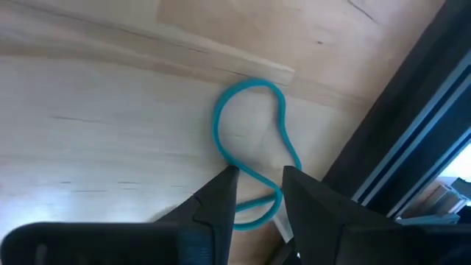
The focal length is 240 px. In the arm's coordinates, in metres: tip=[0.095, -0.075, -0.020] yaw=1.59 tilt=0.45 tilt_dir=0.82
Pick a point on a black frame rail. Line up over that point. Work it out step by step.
Black frame rail: pixel (412, 124)
Where the gripper would land: (259, 175)
Error right in the image ≈ 0.069 m
Error up in the image ≈ 0.020 m
Image right, in the arm's axes = (cos(yaw), sin(yaw)) = (cos(1.59), sin(1.59)) = (-0.019, 1.000)
Image up, in the arm's axes = (-sin(yaw), cos(yaw)) = (-1.000, -0.019)
Move = error right * image right + error up * image up = 0.069 * (-0.019, 1.000) + 0.020 * (-1.000, -0.019) = (-0.021, 0.069) m
Target = tip + move = (0.095, -0.075) + (-0.021, 0.069) = (0.074, -0.006) m
Distance to move = sqrt((-0.021)^2 + 0.069^2) = 0.072 m
Lined up already (within 0.02 m)? 0.072 >= 0.02, so no
